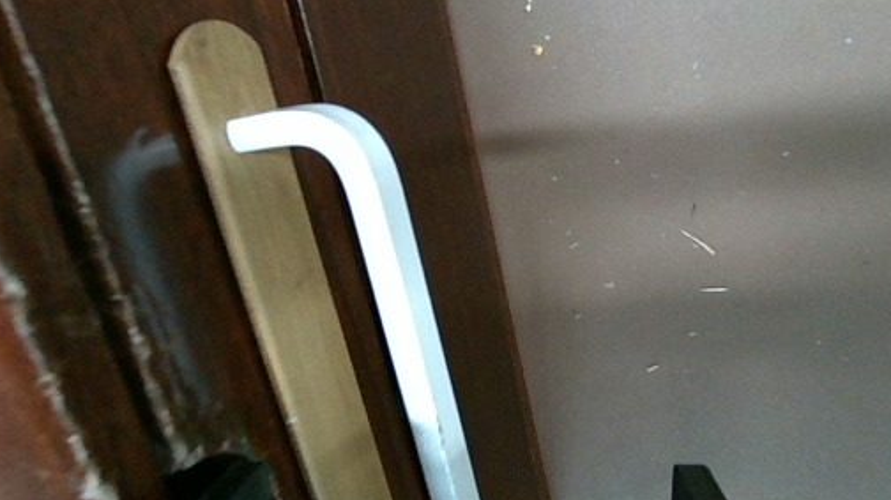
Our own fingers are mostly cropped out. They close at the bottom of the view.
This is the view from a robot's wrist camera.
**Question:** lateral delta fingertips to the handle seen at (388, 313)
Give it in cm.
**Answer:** 1.8 centimetres left, more or less.

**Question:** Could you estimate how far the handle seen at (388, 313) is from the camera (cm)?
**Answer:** I'd estimate 15.4 centimetres.

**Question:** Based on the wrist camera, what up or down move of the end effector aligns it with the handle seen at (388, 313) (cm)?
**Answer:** Target offset 4.5 centimetres up.

